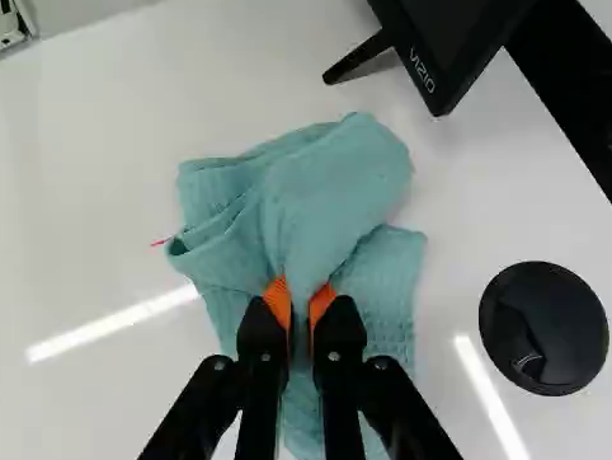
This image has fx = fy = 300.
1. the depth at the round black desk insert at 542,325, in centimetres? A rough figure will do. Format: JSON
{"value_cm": 21}
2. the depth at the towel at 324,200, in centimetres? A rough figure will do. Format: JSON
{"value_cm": 17}
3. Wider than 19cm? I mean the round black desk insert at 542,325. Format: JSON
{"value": false}
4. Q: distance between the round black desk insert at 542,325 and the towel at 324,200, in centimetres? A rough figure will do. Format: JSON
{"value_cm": 18}
